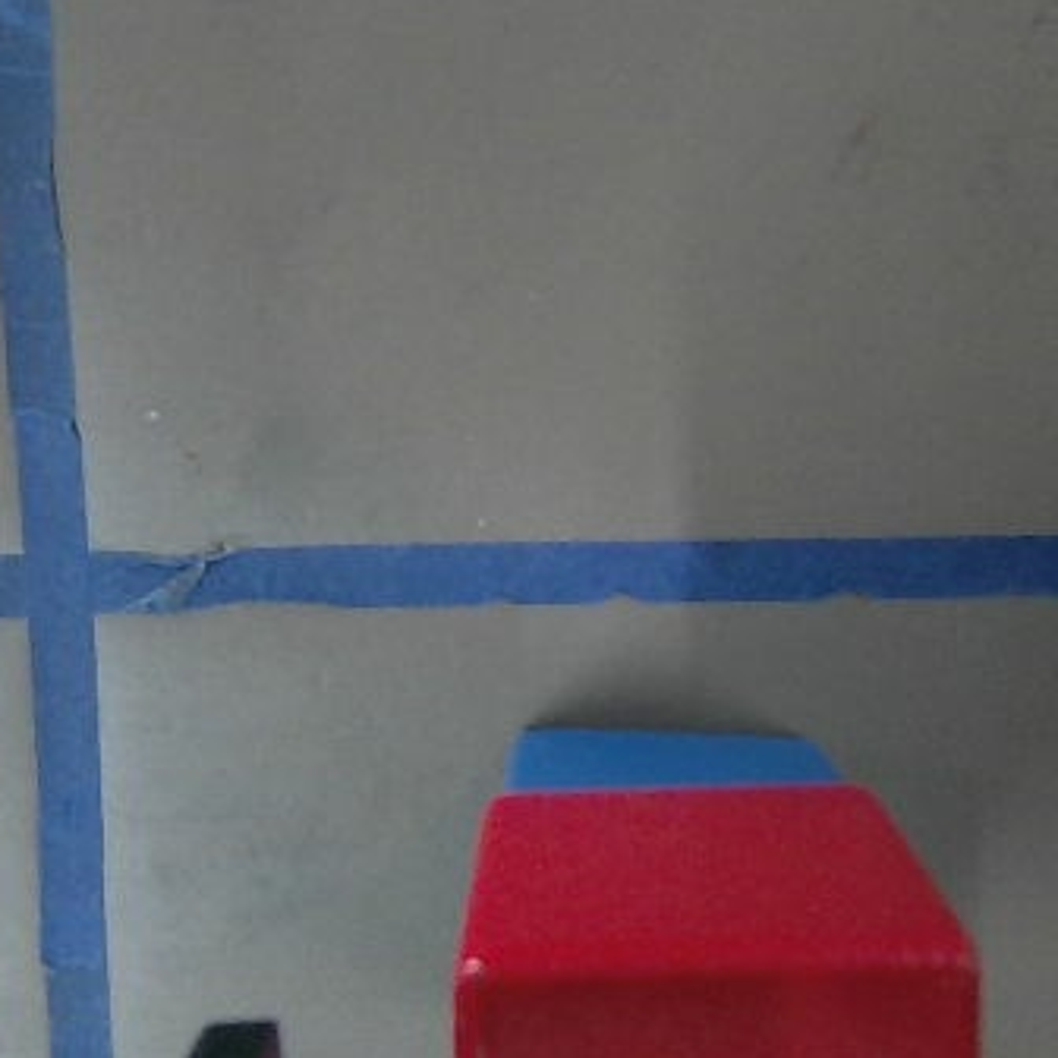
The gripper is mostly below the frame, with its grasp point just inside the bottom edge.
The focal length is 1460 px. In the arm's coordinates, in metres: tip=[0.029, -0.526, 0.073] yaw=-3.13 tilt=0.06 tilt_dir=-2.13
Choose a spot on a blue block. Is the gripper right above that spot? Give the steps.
Blue block: pixel (672, 763)
Where the gripper would land: (718, 1043)
Offset right in the picture ~ -0.001 m
Offset up in the picture ~ 0.018 m
Picture right, in the arm's axes = (cos(yaw), sin(yaw)) = (cos(-3.13), sin(-3.13)) = (-1.000, -0.012)
Picture up, in the arm's axes = (-sin(yaw), cos(yaw)) = (0.012, -1.000)
Move = offset right * picture right + offset up * picture up = -0.001 * (-1.000, -0.012) + 0.018 * (0.012, -1.000) = (0.001, -0.018) m
Goal = tip + move = (0.029, -0.526) + (0.001, -0.018) = (0.030, -0.544) m
Length of the move = sqrt(0.001**2 + (-0.018)**2) = 0.018 m
Lined up (within 0.02 m)? 0.018 < 0.02, so yes
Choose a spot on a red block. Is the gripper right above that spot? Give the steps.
Red block: pixel (719, 1053)
Where the gripper would land: (718, 1043)
Offset right in the picture ~ -0.001 m
Offset up in the picture ~ 0.007 m
Picture right, in the arm's axes = (cos(yaw), sin(yaw)) = (cos(-3.13), sin(-3.13)) = (-1.000, -0.012)
Picture up, in the arm's axes = (-sin(yaw), cos(yaw)) = (0.012, -1.000)
Move = offset right * picture right + offset up * picture up = -0.001 * (-1.000, -0.012) + 0.007 * (0.012, -1.000) = (0.001, -0.007) m
Goal = tip + move = (0.029, -0.526) + (0.001, -0.007) = (0.030, -0.533) m
Length of the move = sqrt(0.001**2 + (-0.007)**2) = 0.007 m
Lined up (within 0.02 m)? 0.007 < 0.02, so yes
